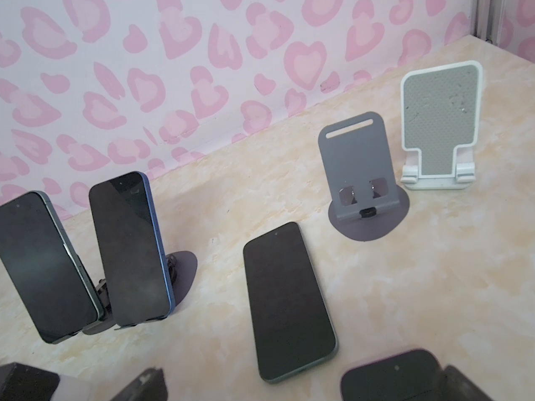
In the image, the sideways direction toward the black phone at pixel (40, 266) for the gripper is left.
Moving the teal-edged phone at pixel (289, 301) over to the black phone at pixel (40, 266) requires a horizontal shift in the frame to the left.
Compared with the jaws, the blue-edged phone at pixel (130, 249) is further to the left in the image.
